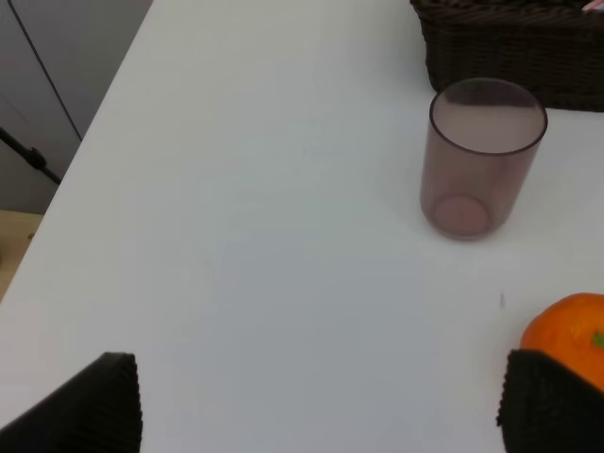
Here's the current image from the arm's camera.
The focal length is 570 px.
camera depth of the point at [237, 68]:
21 inches
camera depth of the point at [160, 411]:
14 inches
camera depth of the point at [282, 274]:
16 inches
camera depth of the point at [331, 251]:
16 inches
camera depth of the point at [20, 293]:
16 inches
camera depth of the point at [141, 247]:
17 inches
